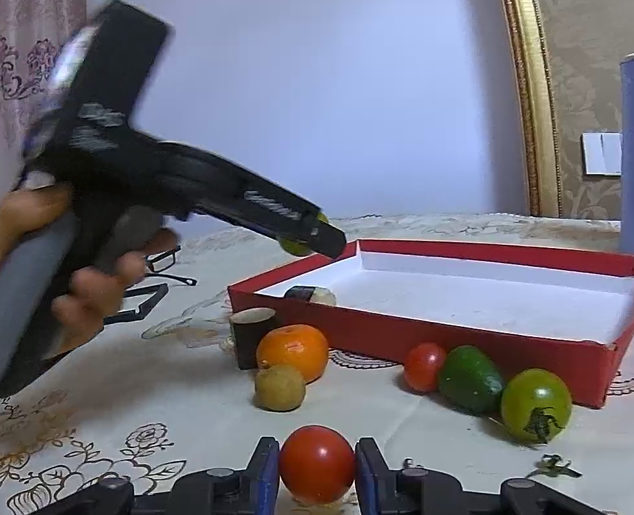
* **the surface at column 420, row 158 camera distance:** 112.6 cm
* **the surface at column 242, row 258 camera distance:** 71.7 cm
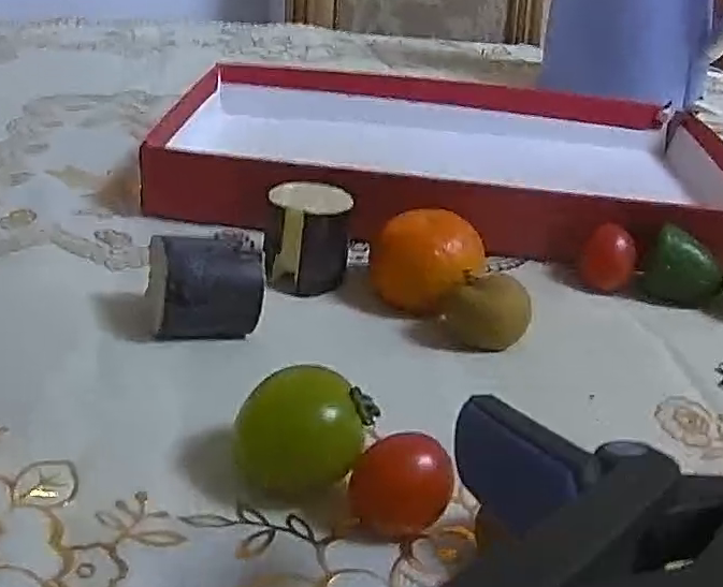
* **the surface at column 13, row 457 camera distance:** 20.0 cm
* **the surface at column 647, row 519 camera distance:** 8.8 cm
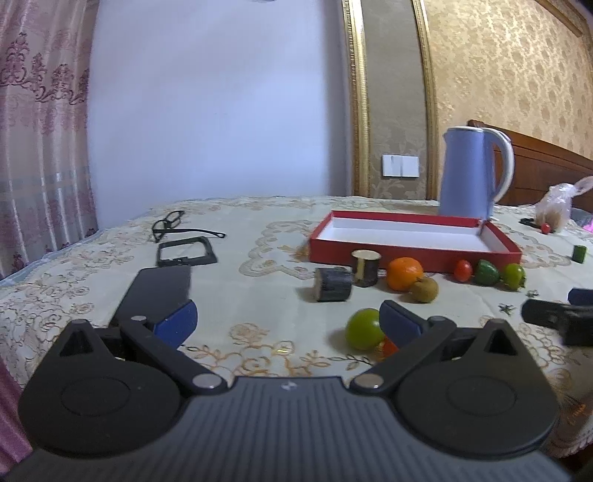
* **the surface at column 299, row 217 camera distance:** 62.0 cm
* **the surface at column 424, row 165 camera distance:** 107.3 cm
